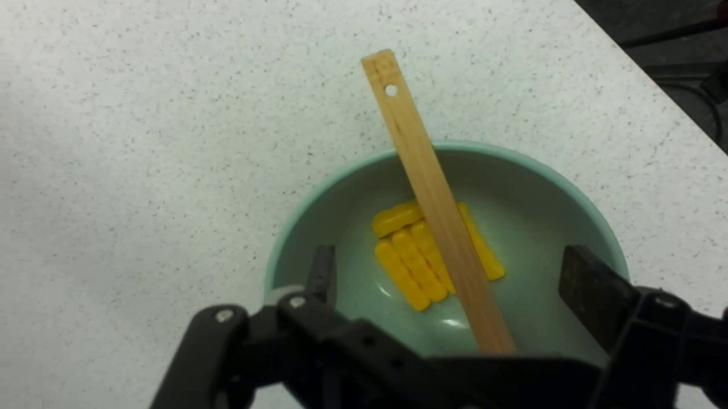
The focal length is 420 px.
Operator: What's the depth of the handle near (438, 201) in this frame? (Unit: cm)
Robot: It's about 15.6 cm away.
Operator: What's the length of the vector from the bowl near (546, 227) to the handle near (438, 201)? (Unit: cm)
Robot: My estimate is 8.2 cm.
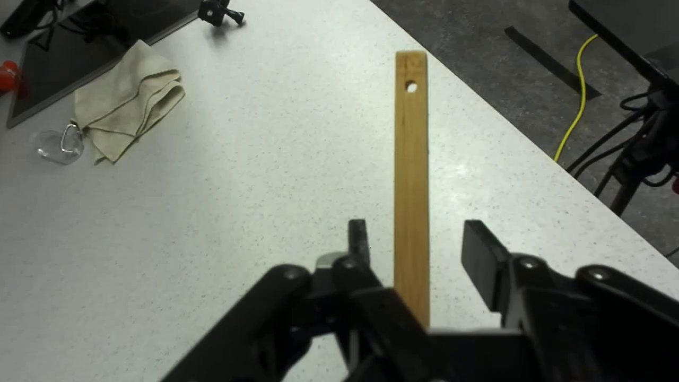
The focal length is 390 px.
Operator: What's the depth of the handle near (412, 174) in this frame? (Unit: cm)
Robot: It's about 15.1 cm away.
Operator: What's the length of the vector from the dark panel near (106, 42) to the handle near (412, 174)? (Unit: cm)
Robot: My estimate is 73.5 cm.
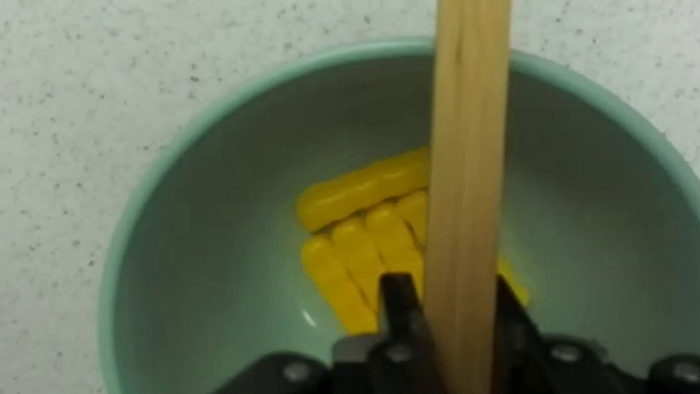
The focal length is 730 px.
Operator: What's the depth of the handle near (471, 98) in this frame? (Unit: cm)
Robot: It's about 14.3 cm away.
Operator: What's the length of the vector from the handle near (471, 98) to the point at (477, 364)? (Unit: cm)
Robot: My estimate is 5.2 cm.
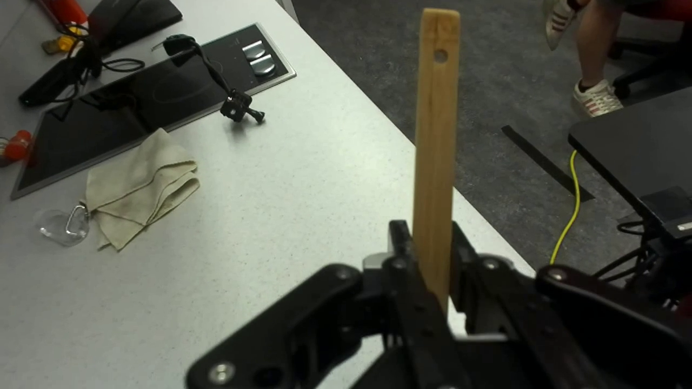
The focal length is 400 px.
Operator: What's the depth of the wooden handle near (438, 125) in this frame? (Unit: cm)
Robot: It's about 14.1 cm away.
Operator: What's the length of the vector from the wooden handle near (438, 125) to the black cooktop near (157, 97)? (Unit: cm)
Robot: My estimate is 74.9 cm.
